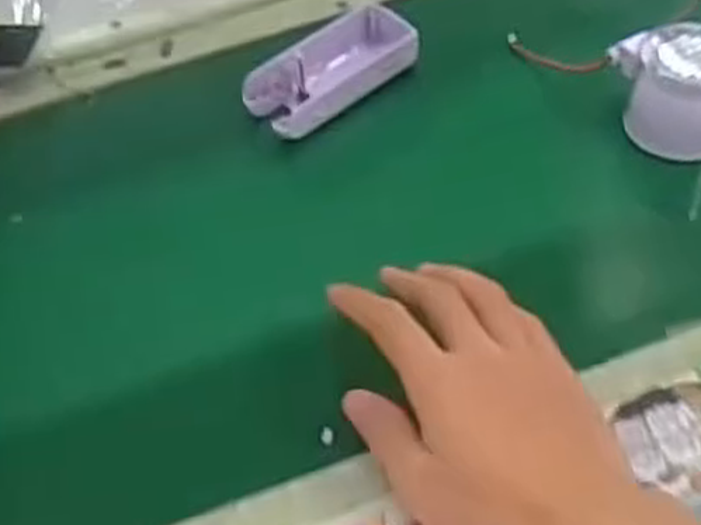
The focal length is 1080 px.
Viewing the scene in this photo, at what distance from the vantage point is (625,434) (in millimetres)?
486

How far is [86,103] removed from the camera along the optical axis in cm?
63.8

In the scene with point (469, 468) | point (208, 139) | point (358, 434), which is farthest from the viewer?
point (208, 139)

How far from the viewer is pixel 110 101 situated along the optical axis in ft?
2.10

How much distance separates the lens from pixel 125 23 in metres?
0.69

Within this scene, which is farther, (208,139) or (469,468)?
(208,139)

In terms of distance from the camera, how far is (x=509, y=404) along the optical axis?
1.469 feet

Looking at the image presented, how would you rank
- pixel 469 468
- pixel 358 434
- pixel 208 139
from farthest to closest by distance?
pixel 208 139, pixel 358 434, pixel 469 468

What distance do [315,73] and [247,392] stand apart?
0.638 ft

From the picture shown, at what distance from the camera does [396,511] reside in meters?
0.46

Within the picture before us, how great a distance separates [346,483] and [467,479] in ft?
0.21

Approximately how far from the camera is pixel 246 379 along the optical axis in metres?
0.58

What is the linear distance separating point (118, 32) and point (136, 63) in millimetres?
24

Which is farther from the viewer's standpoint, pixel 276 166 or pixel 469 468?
pixel 276 166

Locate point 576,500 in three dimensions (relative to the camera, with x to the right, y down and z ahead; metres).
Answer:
(0.083, 0.087, 0.415)

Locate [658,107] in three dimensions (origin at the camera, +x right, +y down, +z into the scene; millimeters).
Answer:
(168, -85, 600)

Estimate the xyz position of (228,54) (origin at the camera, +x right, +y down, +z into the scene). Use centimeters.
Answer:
(-7.5, -12.7, 64.9)

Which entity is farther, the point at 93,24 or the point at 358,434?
the point at 93,24

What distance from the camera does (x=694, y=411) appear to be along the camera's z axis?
0.49 meters

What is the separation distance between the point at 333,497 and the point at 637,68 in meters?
0.30

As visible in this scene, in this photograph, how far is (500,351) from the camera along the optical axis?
1.523 ft

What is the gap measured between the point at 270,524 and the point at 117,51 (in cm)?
34.7

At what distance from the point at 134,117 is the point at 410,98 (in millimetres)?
169
